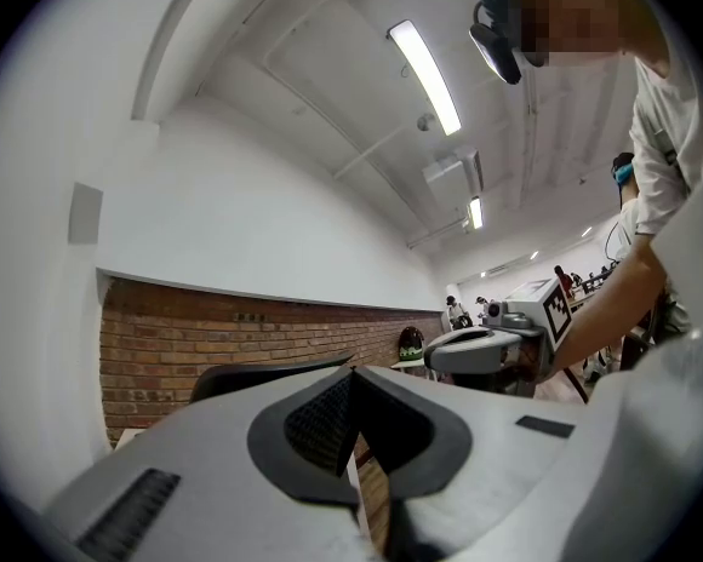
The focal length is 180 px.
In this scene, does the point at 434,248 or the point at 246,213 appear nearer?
the point at 246,213

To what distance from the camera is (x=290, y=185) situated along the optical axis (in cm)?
160.1

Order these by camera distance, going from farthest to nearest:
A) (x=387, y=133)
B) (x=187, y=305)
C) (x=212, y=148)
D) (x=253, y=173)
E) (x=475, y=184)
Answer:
(x=475, y=184), (x=387, y=133), (x=253, y=173), (x=212, y=148), (x=187, y=305)

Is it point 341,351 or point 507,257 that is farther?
point 507,257

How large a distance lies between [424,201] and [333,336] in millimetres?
3281

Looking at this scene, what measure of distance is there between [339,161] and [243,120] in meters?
1.313

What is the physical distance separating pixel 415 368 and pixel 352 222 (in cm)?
202.3

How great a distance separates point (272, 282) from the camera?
46.84 inches

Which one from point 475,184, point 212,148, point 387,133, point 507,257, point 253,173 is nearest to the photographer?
point 212,148

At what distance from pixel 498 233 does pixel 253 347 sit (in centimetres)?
592.7

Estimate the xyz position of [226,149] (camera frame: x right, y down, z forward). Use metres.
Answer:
(-1.009, -1.045, 1.090)

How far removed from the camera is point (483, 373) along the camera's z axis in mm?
151

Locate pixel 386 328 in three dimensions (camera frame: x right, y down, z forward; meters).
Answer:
(0.454, 0.633, 2.347)

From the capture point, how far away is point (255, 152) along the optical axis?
52.53 inches

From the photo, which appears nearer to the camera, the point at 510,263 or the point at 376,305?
the point at 376,305

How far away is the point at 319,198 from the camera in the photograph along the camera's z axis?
1.930m

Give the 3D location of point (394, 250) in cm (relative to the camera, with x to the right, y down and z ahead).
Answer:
(78.4, -56.2, 323.9)

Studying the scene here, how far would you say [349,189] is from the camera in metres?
2.622

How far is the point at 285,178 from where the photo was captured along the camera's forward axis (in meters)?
1.574

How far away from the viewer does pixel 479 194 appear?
2.563 metres

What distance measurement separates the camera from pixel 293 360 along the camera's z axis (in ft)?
4.011

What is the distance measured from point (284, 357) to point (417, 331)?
1.835m

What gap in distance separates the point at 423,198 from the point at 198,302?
12.594 ft
